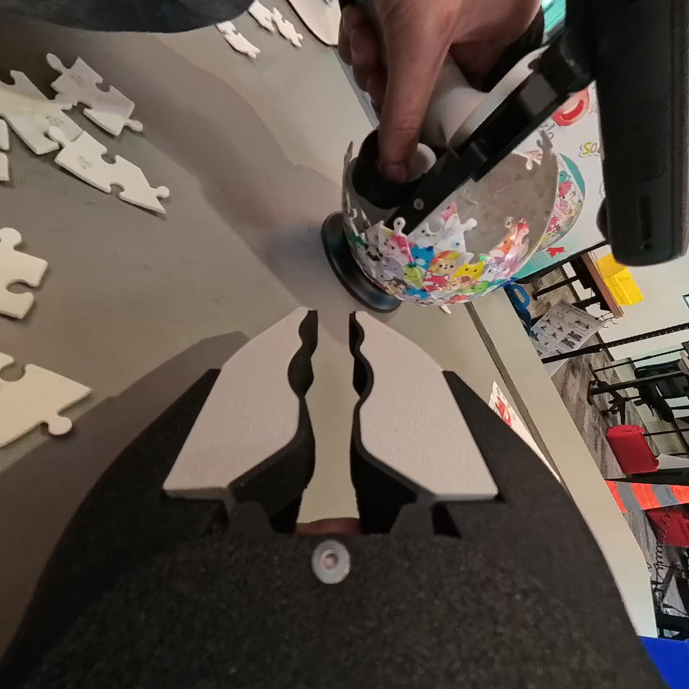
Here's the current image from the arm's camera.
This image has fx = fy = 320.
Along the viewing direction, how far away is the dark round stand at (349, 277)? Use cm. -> 22.7 centimetres.
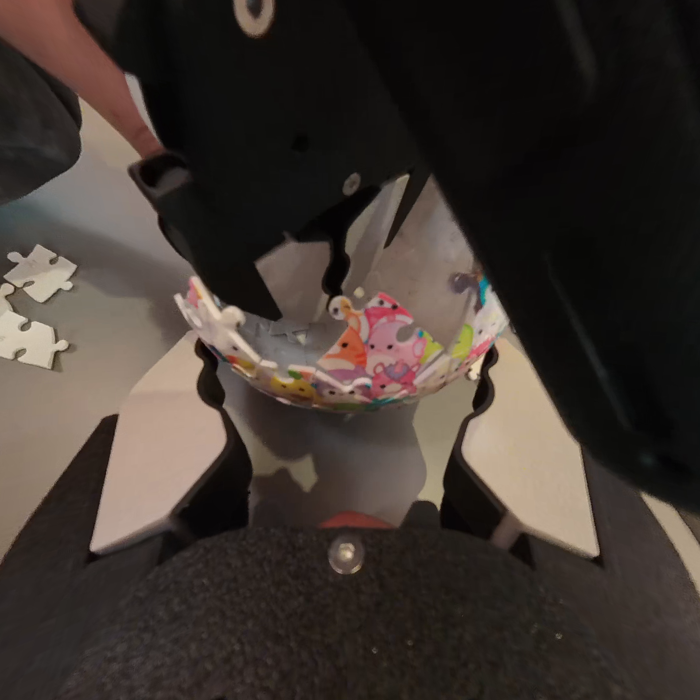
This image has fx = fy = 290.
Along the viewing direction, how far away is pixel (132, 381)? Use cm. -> 15.4 centimetres.
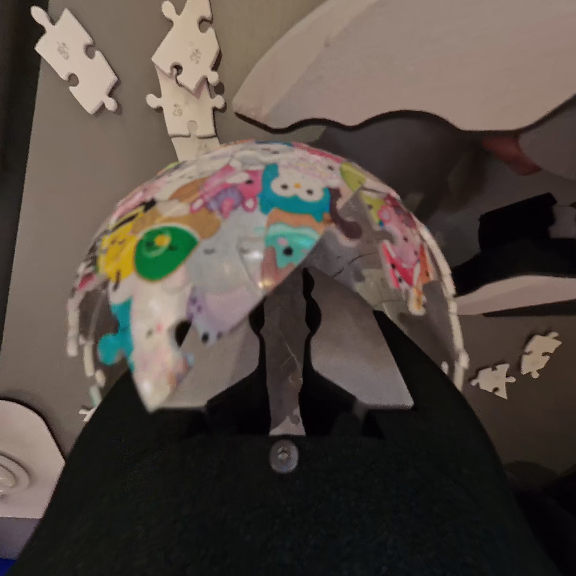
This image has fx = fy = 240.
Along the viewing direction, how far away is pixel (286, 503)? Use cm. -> 4.3 centimetres.
